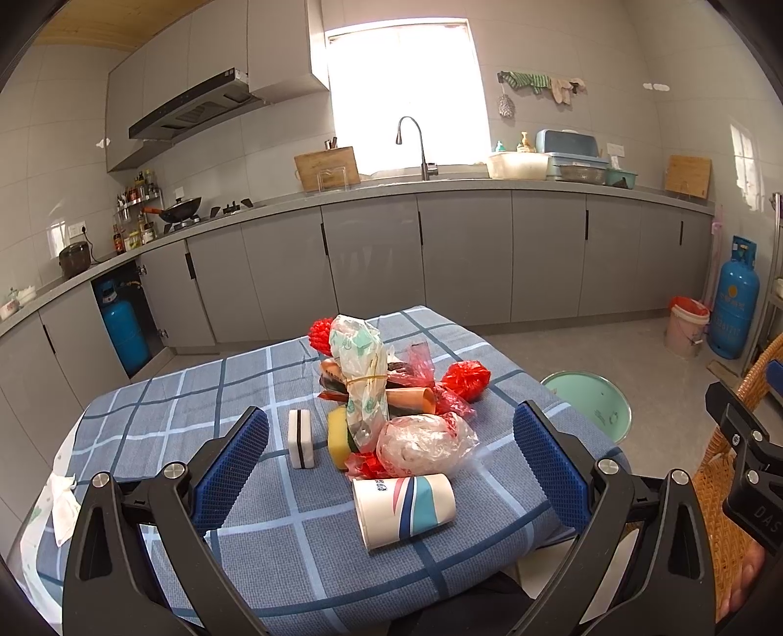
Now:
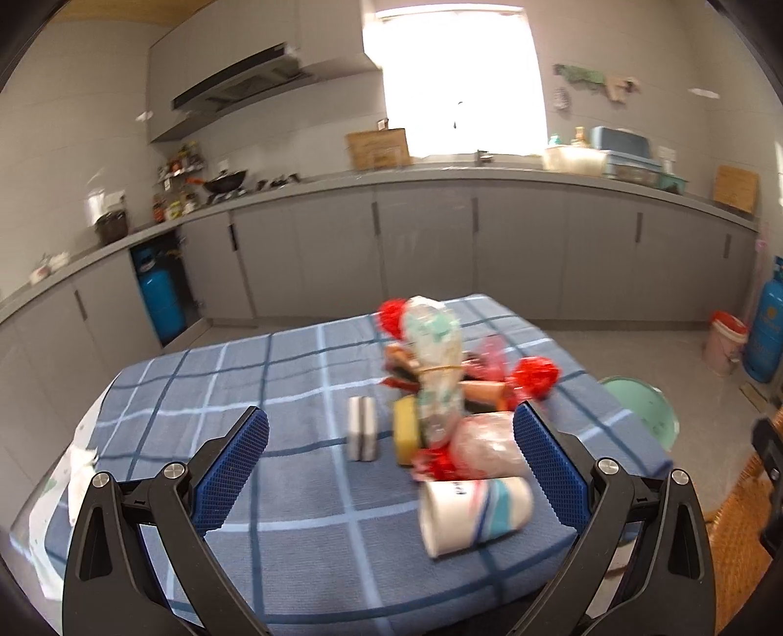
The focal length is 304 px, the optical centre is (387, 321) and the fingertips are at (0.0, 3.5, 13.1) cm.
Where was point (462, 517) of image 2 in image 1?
[386, 512]
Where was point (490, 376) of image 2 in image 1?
[418, 383]
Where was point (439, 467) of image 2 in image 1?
[369, 469]
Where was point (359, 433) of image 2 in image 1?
[297, 442]
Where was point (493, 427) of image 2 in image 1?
[413, 428]
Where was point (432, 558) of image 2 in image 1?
[368, 553]
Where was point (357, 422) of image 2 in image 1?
[295, 433]
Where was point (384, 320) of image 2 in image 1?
[313, 338]
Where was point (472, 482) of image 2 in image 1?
[395, 480]
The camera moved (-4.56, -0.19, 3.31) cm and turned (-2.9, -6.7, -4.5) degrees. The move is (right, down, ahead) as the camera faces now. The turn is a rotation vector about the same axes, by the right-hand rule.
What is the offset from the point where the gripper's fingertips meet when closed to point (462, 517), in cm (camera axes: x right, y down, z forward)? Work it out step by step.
In image 1: (386, 512)
Lens distortion: too large to triangulate
Depth: about 19.5 cm
Right of the camera: about 5.8 cm
Down from the camera: about 15.3 cm
Offset = (right, down, depth) - fingertips = (5.8, 15.3, 19.5) - (0.0, 3.5, 13.1) = (5.8, 11.8, 6.4) cm
Between the fingers? no
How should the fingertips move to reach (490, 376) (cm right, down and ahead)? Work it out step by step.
In image 1: (418, 383)
Lens distortion: too large to triangulate
Depth: about 33.3 cm
Right of the camera: about 11.9 cm
Down from the camera: about 6.5 cm
Offset = (right, down, depth) - fingertips = (11.9, 6.5, 33.3) - (0.0, 3.5, 13.1) = (11.9, 3.0, 20.2) cm
Between the fingers? no
